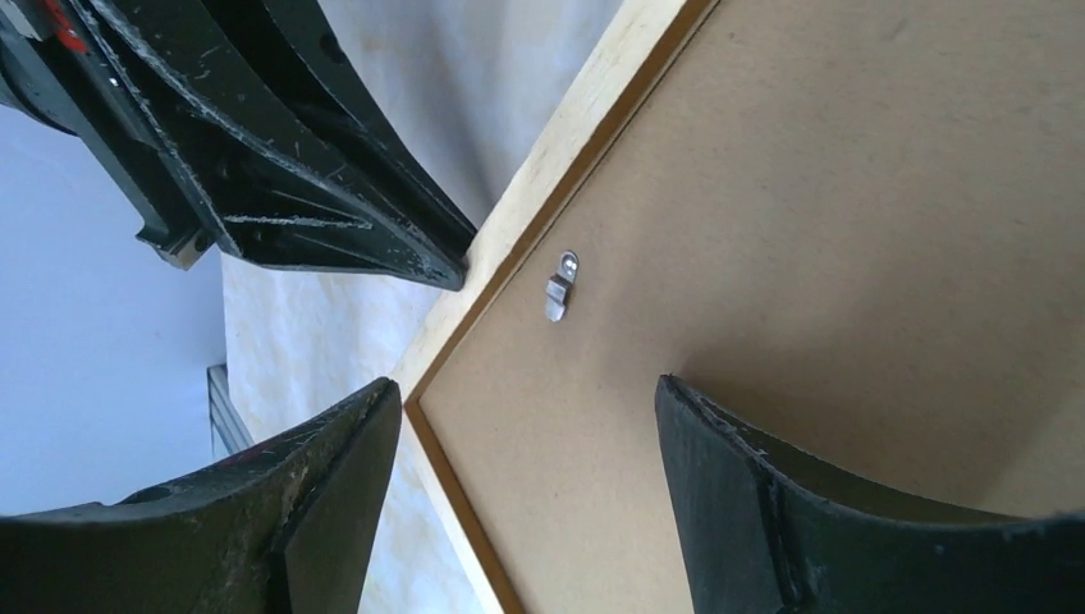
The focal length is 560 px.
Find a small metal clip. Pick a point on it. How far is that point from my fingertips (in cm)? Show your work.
Where the fingertips would meet: at (528, 387), depth ≈ 14.9 cm
Small metal clip: at (559, 287), depth ≈ 17.1 cm
Forward = object depth − fingertip depth = 17.1 − 14.9 = 2.2 cm
Right of the fingertips ≈ 0.9 cm
Down from the fingertips ≈ -2.8 cm
Total distance = √(forward² + right² + down²) = √(2.2² + 0.9² + (-2.8)²) = 3.7 cm
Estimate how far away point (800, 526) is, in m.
0.069
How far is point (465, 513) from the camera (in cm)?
23.6
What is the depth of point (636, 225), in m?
0.150
